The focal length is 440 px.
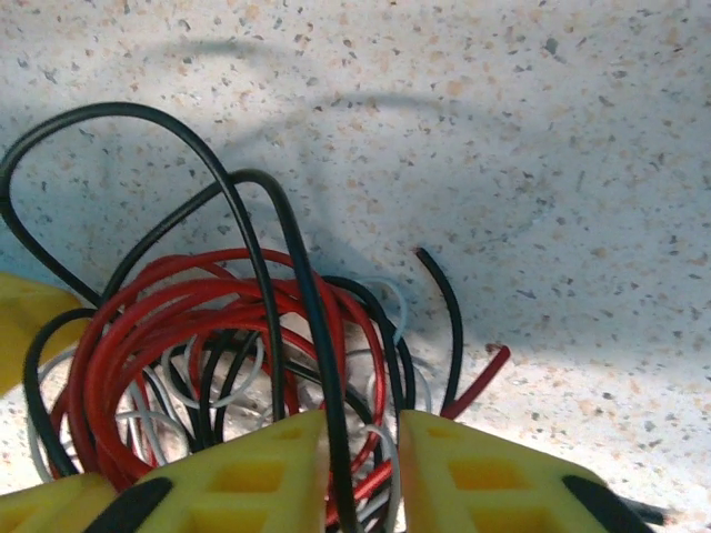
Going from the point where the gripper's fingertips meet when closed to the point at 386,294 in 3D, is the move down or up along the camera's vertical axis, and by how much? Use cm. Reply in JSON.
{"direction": "up", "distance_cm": 2.7}

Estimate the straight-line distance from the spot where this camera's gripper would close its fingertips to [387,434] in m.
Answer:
0.046

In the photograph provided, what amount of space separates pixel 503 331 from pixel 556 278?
2.1cm

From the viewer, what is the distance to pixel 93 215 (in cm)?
15.2

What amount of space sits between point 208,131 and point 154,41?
0.034m

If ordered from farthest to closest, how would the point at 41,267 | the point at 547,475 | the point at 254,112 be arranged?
the point at 41,267, the point at 254,112, the point at 547,475

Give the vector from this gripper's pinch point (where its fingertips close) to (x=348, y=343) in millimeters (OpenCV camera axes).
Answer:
(-4, -11, 47)

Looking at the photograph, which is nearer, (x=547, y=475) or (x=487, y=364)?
(x=547, y=475)

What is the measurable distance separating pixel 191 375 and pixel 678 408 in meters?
0.147

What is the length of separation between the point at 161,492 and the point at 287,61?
118 millimetres

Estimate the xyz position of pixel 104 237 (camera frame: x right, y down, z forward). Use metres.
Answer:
(-0.089, -0.012, 0.152)

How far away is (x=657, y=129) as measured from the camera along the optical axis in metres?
0.114

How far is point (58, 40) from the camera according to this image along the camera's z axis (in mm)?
146

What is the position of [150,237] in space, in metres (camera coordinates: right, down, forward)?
(-0.064, -0.011, 0.134)

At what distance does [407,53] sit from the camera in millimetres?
124

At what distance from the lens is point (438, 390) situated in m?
0.136

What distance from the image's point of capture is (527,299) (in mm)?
127

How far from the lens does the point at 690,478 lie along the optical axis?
0.408 feet

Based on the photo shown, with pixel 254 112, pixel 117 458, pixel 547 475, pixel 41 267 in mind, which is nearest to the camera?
pixel 547 475

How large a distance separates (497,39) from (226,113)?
0.084 m

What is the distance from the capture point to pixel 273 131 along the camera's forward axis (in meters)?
0.135

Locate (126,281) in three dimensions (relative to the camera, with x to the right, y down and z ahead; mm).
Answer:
(-81, 4, 152)

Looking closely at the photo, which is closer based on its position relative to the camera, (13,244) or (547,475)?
(547,475)

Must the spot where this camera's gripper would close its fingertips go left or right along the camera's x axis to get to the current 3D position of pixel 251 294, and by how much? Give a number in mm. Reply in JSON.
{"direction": "left", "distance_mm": 30}

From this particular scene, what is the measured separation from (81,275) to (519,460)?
0.156 metres

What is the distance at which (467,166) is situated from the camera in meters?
0.125

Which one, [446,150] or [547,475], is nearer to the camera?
[547,475]
